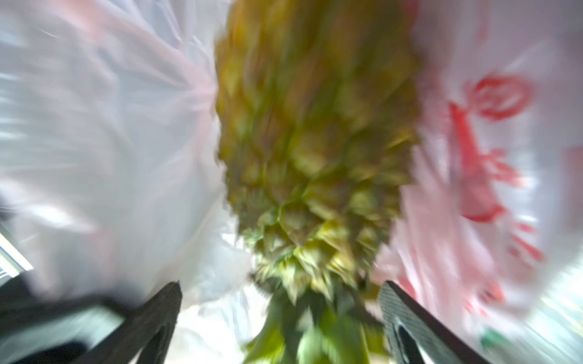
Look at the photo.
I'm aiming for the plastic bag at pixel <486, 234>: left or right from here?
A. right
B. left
A.
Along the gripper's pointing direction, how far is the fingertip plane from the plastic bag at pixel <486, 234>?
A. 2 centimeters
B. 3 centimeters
A.
